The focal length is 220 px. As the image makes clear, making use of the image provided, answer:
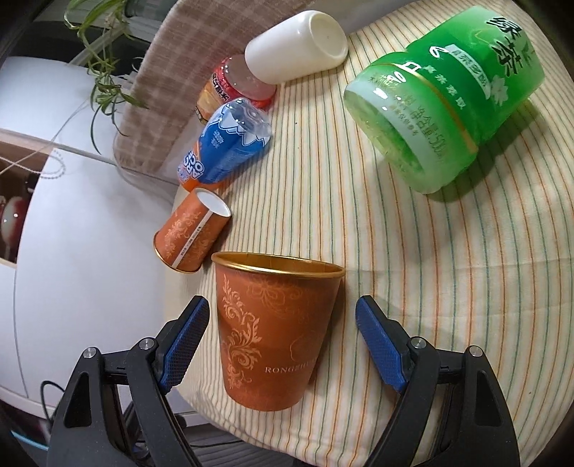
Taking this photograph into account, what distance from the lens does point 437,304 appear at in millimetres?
84

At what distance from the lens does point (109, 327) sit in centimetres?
33.5

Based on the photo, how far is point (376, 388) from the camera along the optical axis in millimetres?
92

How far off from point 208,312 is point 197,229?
122mm

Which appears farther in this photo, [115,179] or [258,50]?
[115,179]

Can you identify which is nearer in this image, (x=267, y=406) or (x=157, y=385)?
(x=157, y=385)

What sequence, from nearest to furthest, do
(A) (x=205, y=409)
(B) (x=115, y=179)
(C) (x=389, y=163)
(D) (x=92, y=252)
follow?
(C) (x=389, y=163) → (A) (x=205, y=409) → (D) (x=92, y=252) → (B) (x=115, y=179)

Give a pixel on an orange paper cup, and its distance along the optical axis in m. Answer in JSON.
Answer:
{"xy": [276, 337], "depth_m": 0.088}

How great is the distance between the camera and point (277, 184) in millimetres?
194

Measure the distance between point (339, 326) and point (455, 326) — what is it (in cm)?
6.8

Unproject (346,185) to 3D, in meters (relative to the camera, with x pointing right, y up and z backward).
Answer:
(0.042, 0.035, -0.140)

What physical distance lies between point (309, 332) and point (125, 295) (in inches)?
18.51

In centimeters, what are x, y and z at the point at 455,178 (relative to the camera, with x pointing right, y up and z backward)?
(9.1, 3.1, -8.7)

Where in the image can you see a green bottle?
[452, 97]

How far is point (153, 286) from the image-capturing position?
1.450ft

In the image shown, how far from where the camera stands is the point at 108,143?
39.5 centimetres

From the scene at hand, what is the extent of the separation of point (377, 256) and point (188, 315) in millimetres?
103

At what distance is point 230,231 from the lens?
23.8 centimetres

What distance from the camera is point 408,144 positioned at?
61mm
